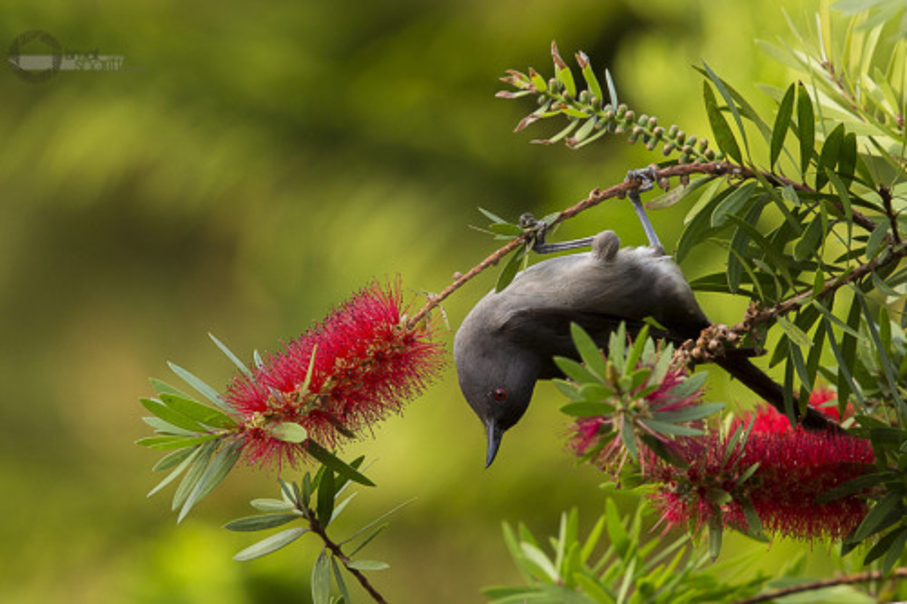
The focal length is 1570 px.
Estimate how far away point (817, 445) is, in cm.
48.1
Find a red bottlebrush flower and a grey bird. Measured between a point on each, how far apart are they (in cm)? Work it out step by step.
Red bottlebrush flower: at (766, 485), depth ~ 47.4 cm
Grey bird: at (595, 307), depth ~ 54.9 cm
Gap in the image plane ~ 6.9 cm
Depth gap = 54.9 - 47.4 = 7.5 cm
Total distance = sqrt(gap in the image plane**2 + depth gap**2) = sqrt(6.9**2 + 7.5**2) = 10.2 cm
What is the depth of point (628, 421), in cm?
40.8
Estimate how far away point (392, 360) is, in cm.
49.5
